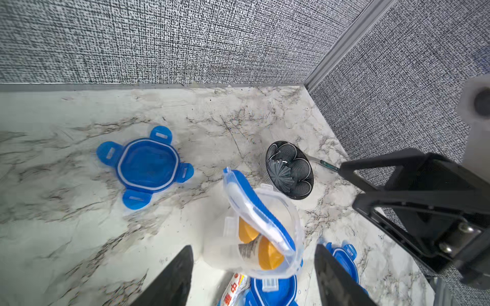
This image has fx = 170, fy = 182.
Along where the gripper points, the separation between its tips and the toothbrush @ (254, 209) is 4.7 cm.
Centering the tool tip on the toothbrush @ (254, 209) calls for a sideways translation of 0.3 cm right.
